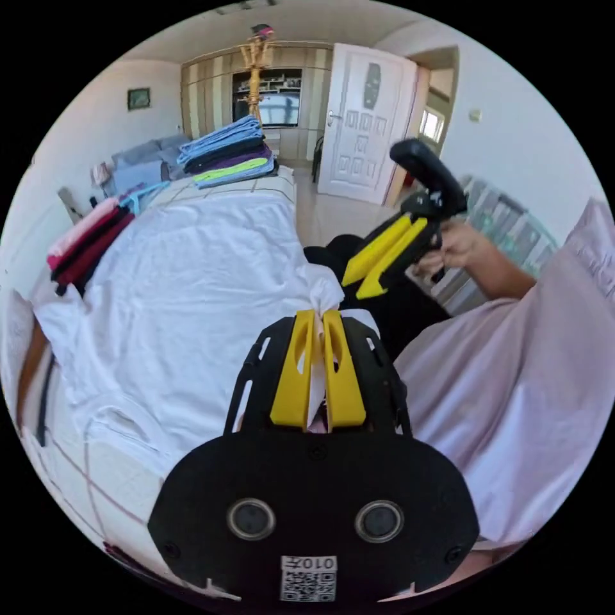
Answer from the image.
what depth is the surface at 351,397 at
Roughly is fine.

around 68 mm

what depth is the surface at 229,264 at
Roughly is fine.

around 337 mm

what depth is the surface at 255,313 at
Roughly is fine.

around 280 mm

